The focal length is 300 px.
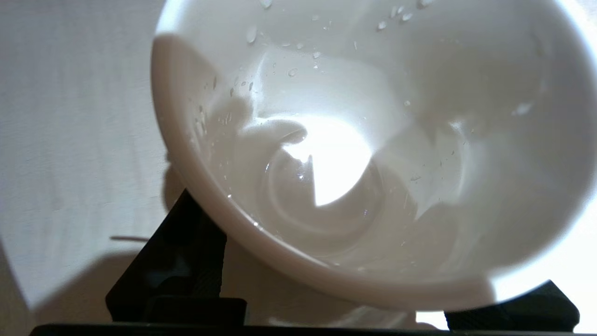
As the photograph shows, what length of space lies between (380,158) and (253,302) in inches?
3.67

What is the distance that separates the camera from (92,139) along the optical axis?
162mm

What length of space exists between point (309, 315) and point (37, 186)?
0.508ft

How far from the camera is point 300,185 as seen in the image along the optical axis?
0.483 ft

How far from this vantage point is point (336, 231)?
141mm

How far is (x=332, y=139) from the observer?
0.151 m

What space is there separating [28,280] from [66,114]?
87 mm

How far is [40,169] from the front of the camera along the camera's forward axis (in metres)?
0.159

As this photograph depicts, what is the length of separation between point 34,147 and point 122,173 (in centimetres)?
5.0

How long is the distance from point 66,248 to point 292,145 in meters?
0.125

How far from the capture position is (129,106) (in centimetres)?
16.6

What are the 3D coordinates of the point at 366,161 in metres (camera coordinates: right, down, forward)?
(0.034, -0.005, 0.150)

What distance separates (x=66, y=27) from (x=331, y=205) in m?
0.182

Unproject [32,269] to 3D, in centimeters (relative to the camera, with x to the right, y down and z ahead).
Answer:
(-13.2, 4.8, 14.9)

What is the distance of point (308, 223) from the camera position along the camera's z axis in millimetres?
142

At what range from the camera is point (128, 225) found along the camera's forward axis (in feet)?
0.506

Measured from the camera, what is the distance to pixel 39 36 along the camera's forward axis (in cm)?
17.2

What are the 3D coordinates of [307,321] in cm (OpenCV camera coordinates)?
(0.4, 7.1, 14.4)
